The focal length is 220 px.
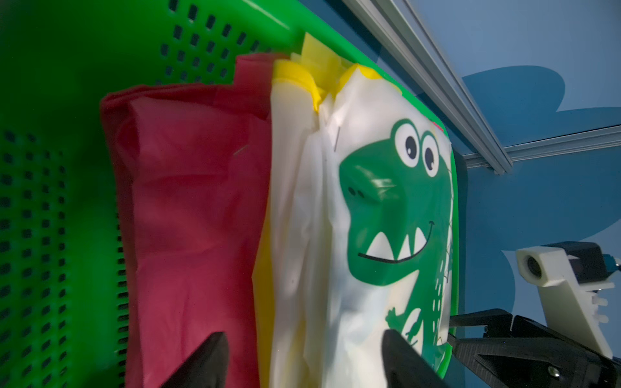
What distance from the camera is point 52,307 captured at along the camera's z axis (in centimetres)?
11.4

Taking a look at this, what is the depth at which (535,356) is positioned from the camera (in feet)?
0.558

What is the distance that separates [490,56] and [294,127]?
0.395 meters

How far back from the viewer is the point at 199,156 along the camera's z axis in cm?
12.1

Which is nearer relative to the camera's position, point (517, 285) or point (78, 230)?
point (78, 230)

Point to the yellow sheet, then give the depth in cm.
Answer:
(312,84), 9.9 cm

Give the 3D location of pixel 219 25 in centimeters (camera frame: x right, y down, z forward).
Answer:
(-4.4, -8.1, 10.7)

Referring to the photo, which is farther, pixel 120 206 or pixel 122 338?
pixel 122 338

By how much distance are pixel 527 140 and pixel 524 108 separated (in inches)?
7.55

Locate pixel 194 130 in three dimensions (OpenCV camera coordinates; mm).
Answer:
(-61, -36, 116)

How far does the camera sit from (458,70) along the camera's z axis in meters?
0.349

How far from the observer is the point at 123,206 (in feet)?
0.373

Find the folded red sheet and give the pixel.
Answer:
(188, 218)

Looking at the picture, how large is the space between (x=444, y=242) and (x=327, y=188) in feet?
0.441

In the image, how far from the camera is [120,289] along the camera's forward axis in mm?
134

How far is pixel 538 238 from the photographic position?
56.1cm

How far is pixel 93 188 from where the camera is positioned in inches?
4.90

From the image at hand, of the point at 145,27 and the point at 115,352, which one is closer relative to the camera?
the point at 145,27

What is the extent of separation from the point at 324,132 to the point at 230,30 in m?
0.071
